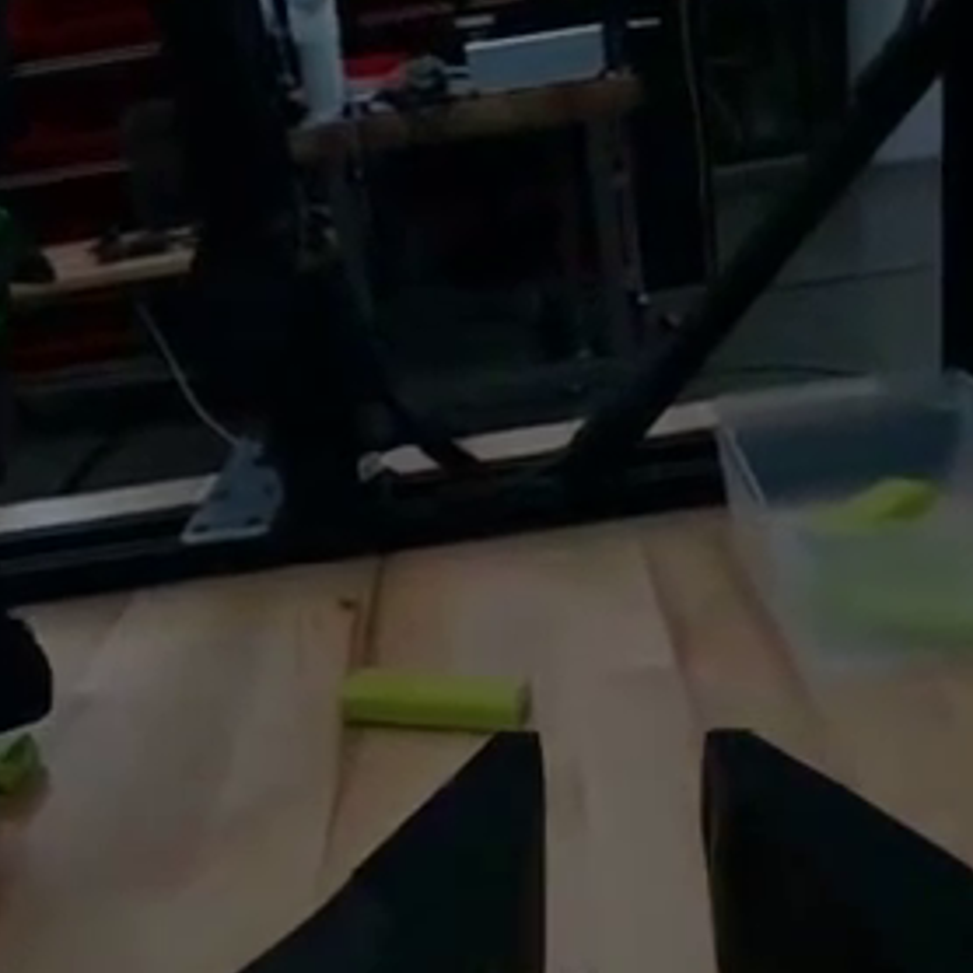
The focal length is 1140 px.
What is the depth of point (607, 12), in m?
2.514
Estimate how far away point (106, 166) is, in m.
3.333
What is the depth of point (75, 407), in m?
3.549
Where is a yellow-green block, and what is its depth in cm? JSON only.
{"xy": [390, 698], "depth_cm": 45.9}
